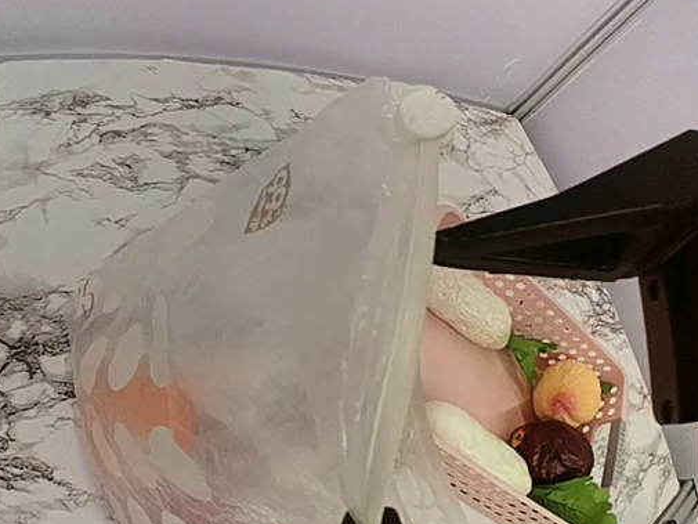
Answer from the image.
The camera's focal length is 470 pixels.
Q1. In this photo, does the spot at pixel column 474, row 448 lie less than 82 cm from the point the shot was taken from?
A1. Yes.

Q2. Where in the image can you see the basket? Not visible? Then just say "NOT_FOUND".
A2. column 546, row 324

